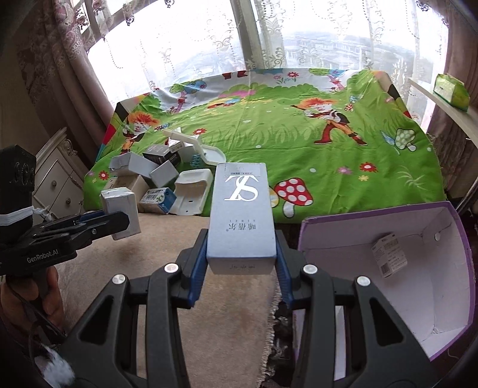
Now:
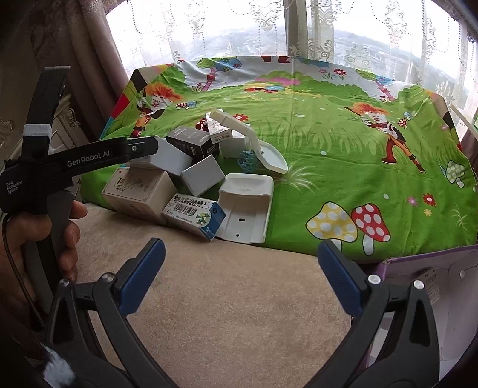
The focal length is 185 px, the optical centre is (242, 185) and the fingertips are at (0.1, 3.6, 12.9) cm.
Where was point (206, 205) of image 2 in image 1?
[162, 190]
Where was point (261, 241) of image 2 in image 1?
[200, 212]
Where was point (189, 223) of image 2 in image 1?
[152, 203]
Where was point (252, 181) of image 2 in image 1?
[196, 173]
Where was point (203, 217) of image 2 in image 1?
[159, 197]
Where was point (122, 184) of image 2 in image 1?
[112, 188]
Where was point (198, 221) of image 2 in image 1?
[156, 200]
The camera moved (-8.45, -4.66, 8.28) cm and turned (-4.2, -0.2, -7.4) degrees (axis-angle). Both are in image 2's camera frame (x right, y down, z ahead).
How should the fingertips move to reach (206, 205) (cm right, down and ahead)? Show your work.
Match in image 1: (162, 190)
Lens distortion: too large to triangulate
Depth ≈ 18.3 cm
Right of the camera = (x - centre x) * depth / focal length = (206 - 242) * 18.3 / 185 = -3.6 cm
Down from the camera = (y - centre y) * depth / focal length = (205 - 185) * 18.3 / 185 = 2.0 cm
From the fingertips = (right, down, depth) - fingertips = (-3.6, 2.0, 18.3) - (0.1, 3.6, 12.9) = (-3.7, -1.6, 5.4) cm
Between the fingers? no
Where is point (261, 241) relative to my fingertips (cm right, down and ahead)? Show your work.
Match in image 1: (200, 212)
Lens distortion: small
With the camera's turn undone = (200, 212) rotated by (4.2, 0.2, 7.4) degrees = (199, 193)
Shift in x = 199 - 261 = -62 px
Pixels from centre = 199 - 242 = -43 px
Depth = (focal length * move right - pixels from centre * move ahead) / shift = (185 * (-8.45) - (-43) * 8.28) / (-62) = (-1563.25 - (-356.04)) / (-62) = -1207.21 / (-62) = 19.5 cm
Right of the camera ≈ 2.1 cm
Down from the camera ≈ 6.2 cm
From the fingertips = (right, down, depth) - fingertips = (2.1, 6.2, 19.5) - (0.1, 3.6, 12.9) = (2.0, 2.6, 6.6) cm
Between the fingers? no
